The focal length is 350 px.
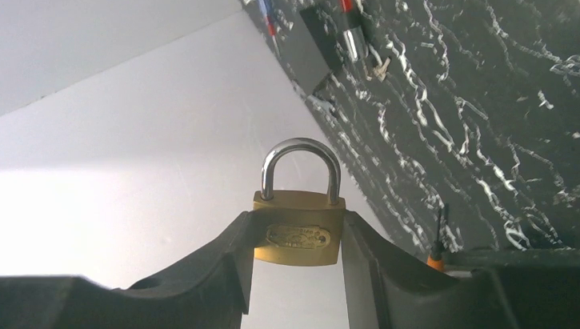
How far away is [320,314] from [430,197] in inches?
15.22

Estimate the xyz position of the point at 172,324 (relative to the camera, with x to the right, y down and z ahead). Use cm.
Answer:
(-1.7, 2.3, 5.0)

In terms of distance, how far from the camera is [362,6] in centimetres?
41.4

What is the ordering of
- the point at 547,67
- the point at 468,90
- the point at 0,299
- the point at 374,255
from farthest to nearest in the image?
the point at 468,90 → the point at 547,67 → the point at 374,255 → the point at 0,299

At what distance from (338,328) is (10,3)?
2.763ft

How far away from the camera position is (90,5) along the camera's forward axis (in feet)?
2.198

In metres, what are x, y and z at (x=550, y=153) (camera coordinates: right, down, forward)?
(0.217, -0.009, 0.278)

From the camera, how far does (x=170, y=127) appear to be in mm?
816

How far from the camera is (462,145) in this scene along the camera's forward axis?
374 millimetres

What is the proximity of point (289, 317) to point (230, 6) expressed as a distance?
0.741 meters

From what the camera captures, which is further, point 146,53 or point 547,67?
point 146,53

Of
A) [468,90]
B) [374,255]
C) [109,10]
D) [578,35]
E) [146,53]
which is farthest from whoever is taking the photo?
[146,53]

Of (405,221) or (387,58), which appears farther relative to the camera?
(405,221)

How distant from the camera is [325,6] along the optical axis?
1.625 feet

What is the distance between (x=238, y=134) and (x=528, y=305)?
806 millimetres

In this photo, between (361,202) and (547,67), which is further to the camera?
(361,202)

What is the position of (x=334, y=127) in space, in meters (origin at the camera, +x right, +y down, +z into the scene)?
(0.091, -0.074, 0.700)

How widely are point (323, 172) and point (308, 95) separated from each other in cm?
18.5

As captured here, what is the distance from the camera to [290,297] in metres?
0.737

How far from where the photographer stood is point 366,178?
681 millimetres

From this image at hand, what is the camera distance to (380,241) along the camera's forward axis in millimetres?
103

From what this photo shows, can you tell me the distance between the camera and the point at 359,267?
0.092 meters

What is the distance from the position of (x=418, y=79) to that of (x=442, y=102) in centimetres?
3.8
